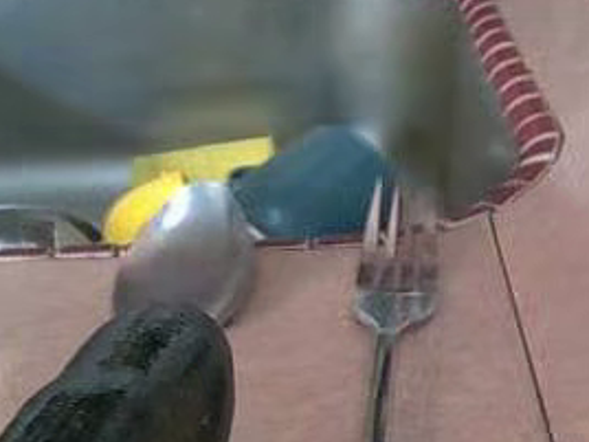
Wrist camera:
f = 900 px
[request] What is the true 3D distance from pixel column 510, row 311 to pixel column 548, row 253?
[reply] About 33 millimeters.
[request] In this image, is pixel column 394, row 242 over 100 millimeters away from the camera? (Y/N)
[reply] Y.
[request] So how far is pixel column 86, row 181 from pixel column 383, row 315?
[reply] About 409 millimeters.
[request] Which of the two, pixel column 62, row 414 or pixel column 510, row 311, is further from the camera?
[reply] Pixel column 510, row 311.
